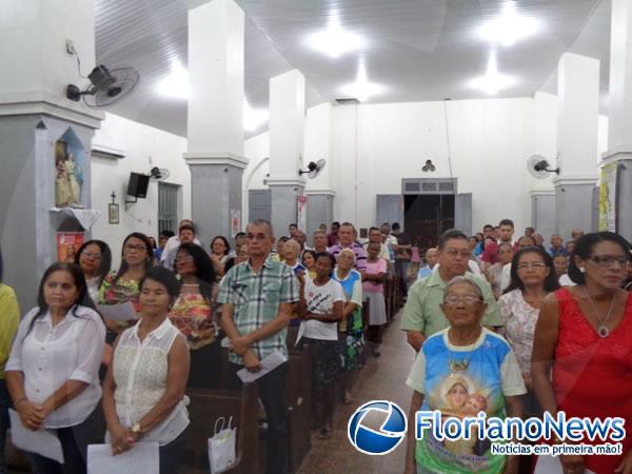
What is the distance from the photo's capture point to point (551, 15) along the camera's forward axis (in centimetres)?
191

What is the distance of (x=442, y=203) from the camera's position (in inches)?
296

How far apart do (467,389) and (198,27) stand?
3731mm

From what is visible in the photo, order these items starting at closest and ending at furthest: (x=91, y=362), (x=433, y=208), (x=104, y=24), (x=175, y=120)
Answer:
(x=91, y=362) < (x=104, y=24) < (x=175, y=120) < (x=433, y=208)

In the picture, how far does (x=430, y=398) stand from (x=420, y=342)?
31 centimetres

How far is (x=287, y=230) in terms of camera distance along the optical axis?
589 cm

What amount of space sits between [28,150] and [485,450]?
2.26m

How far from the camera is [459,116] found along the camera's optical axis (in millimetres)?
6574

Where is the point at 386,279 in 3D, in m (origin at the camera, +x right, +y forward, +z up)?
(0.50, 3.44, -0.30)

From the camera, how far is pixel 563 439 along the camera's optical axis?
93 cm

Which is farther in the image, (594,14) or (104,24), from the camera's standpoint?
(104,24)

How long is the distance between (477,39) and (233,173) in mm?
2312

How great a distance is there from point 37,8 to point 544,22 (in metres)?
2.22

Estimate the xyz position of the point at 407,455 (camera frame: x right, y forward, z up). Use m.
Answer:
(0.20, 1.04, -0.47)

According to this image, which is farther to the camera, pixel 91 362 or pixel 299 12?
pixel 299 12

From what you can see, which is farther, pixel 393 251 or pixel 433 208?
pixel 433 208

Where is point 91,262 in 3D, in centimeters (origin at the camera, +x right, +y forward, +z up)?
(-82, 175, -9)

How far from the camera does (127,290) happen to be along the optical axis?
4.99ft

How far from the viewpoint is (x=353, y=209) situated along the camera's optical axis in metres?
7.84

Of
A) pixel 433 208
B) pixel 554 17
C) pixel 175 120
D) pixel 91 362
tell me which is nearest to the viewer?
pixel 91 362

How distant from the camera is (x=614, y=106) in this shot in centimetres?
315

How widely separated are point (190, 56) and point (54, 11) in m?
1.64

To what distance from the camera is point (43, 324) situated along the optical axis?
4.09ft
